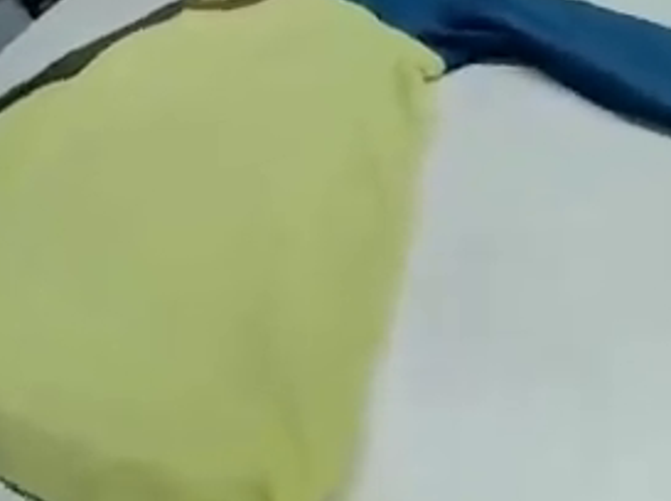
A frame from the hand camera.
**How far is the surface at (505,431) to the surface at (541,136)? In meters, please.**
0.132 meters

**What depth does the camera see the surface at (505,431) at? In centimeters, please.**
13.5 centimeters

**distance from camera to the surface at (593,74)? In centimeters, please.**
21.9 centimeters

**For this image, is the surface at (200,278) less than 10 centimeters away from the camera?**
nope

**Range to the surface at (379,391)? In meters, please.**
0.151 meters

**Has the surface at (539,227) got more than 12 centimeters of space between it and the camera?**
yep

